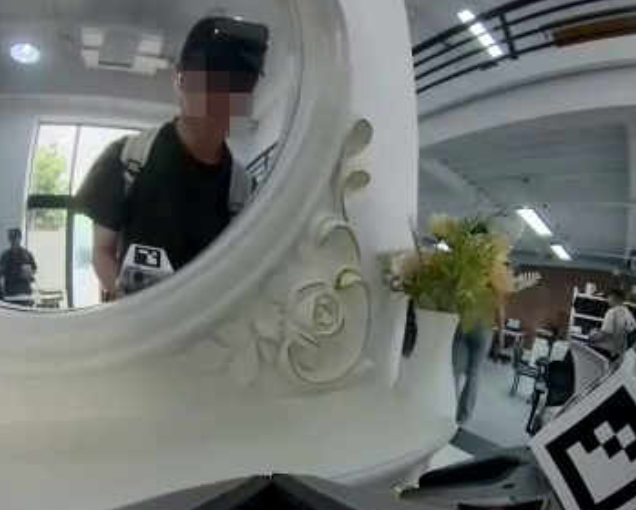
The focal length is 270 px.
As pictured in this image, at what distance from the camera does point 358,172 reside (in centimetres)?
31.4

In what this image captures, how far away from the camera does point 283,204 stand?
0.841 ft

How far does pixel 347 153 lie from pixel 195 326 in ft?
0.780

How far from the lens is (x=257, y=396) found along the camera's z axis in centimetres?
24.4

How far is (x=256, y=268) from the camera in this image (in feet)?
0.777

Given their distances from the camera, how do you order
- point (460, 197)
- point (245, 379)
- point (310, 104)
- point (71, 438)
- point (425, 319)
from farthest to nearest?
1. point (460, 197)
2. point (425, 319)
3. point (310, 104)
4. point (245, 379)
5. point (71, 438)

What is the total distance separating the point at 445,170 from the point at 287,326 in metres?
3.453

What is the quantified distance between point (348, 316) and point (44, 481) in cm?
31.2

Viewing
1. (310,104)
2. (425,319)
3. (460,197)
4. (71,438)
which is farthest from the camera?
(460,197)

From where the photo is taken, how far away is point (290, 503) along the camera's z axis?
6.6 cm

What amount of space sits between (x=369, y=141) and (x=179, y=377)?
324 mm

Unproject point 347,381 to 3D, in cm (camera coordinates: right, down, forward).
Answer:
(3.9, 15.1, 31.1)

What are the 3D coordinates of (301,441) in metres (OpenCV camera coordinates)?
(-0.009, 0.147, 0.185)

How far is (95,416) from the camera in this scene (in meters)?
0.155

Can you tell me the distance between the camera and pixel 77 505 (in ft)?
0.239

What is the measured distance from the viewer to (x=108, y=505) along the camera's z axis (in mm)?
83

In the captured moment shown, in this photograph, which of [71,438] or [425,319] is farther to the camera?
[425,319]

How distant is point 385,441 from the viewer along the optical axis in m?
0.197

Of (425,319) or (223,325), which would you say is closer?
(223,325)

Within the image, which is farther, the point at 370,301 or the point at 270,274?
the point at 370,301

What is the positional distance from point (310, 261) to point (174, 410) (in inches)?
7.78

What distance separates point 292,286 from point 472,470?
239 millimetres

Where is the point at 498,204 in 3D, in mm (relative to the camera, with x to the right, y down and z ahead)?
(2545, -810, 3788)
